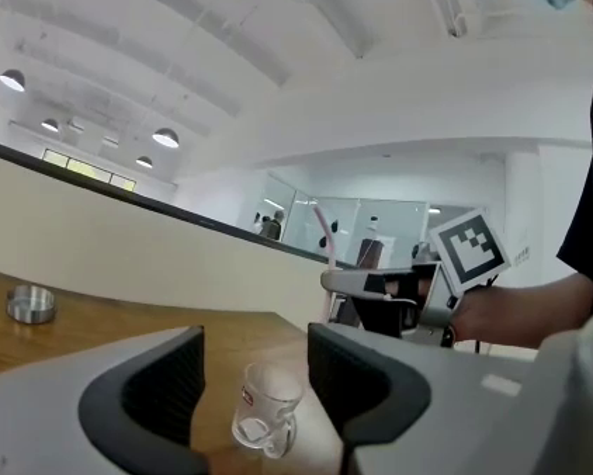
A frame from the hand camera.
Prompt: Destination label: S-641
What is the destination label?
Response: The destination label is S-641.

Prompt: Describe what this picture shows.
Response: A gripper's dark jaws are on either side of a small clear glass cup on a wooden table, while a second gripper near a person's arm holds a pink straw in a bright white room.

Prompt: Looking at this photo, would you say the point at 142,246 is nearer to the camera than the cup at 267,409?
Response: Nope

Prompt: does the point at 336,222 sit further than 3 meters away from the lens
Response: Yep

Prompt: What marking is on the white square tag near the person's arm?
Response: A black and white blocky pattern.

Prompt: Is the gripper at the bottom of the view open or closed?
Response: It is open.

